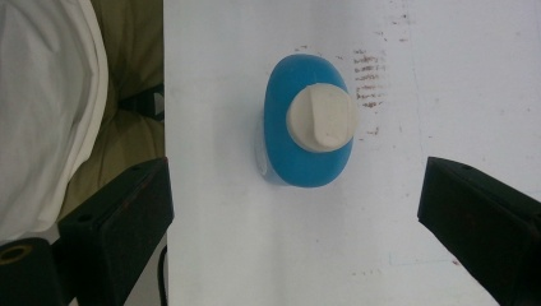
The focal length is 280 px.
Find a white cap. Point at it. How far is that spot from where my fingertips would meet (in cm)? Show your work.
Where the fingertips would meet: pixel (291, 168), depth: about 11.2 cm
White cap: pixel (322, 120), depth: about 12.1 cm
Forward = object depth - fingertip depth = 12.1 - 11.2 = 0.9 cm
Right of the fingertips: about 1.4 cm
Down from the fingertips: about -2.1 cm
Total distance = sqrt(forward^2 + right^2 + down^2) = sqrt(0.9^2 + 1.4^2 + (-2.1)^2) = 2.7 cm
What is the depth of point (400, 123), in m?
0.336
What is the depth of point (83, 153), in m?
0.363
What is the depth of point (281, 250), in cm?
31.3
